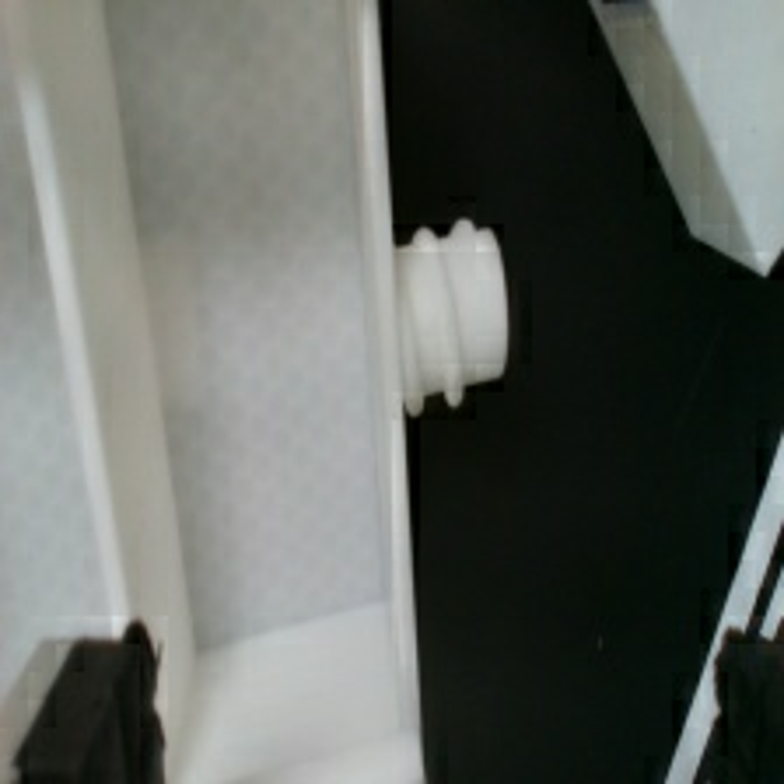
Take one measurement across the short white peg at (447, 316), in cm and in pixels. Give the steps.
Physical size ≈ 2.4 cm
Edge pixels: (400, 316), (505, 316)
Size in pixels = 505 - 400 = 105 px
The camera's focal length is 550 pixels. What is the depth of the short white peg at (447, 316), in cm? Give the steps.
Depth = focal length * physical size / size in pixels = 550 * 2.4 / 105 = 12.6 cm
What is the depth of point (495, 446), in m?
0.173
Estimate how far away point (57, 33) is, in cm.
10.8
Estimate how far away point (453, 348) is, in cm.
12.4
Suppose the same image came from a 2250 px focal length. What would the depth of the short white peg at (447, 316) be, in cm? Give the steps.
Depth = focal length * physical size / size in pixels = 2250 * 2.4 / 105 = 51.4 cm
